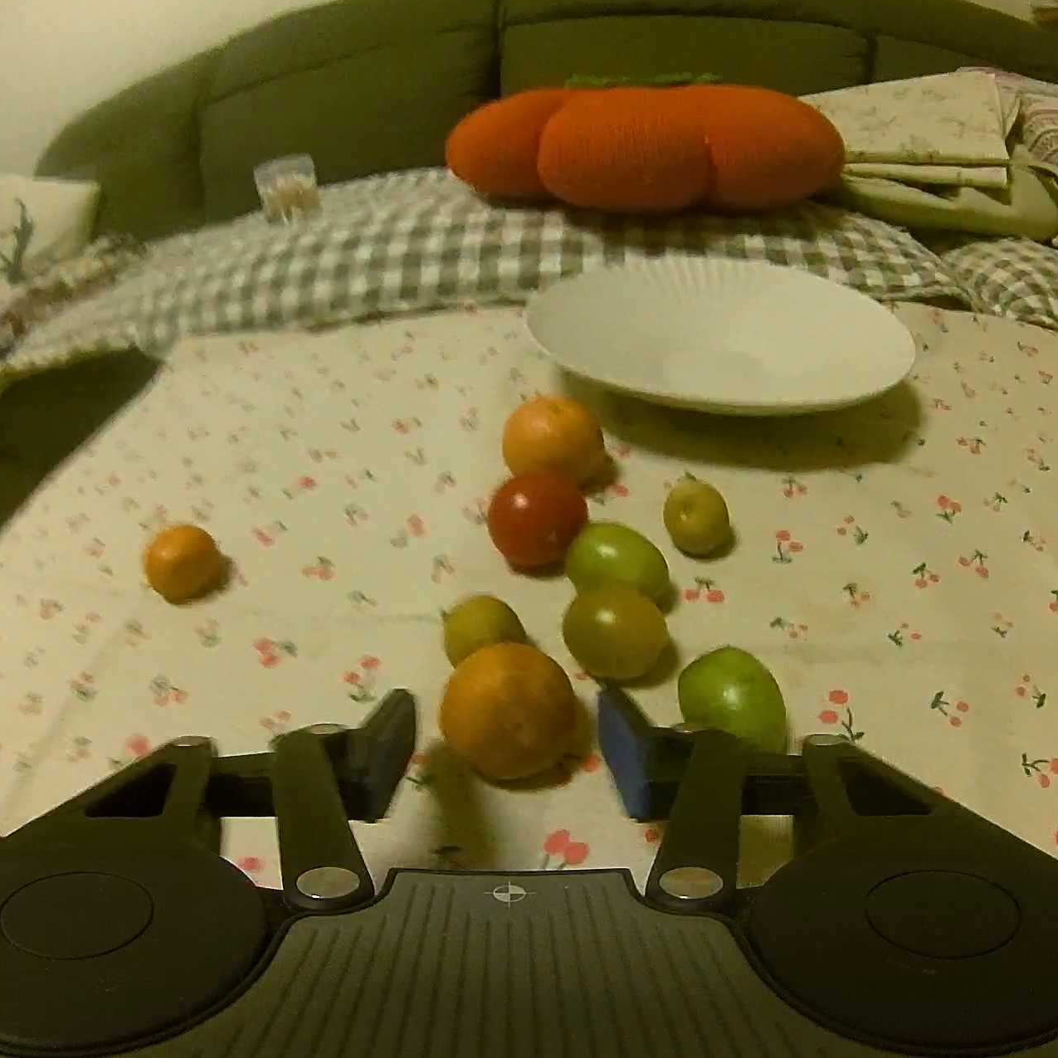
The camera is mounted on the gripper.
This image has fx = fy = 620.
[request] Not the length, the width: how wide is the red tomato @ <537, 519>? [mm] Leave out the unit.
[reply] 34
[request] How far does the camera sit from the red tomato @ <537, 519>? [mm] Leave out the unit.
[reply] 217
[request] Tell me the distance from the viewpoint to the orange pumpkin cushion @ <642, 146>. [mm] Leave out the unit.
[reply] 367
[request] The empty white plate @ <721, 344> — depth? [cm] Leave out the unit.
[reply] 35.2
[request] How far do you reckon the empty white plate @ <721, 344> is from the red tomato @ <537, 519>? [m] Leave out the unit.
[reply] 0.216
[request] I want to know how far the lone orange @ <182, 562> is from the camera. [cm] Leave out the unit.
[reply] 23.8
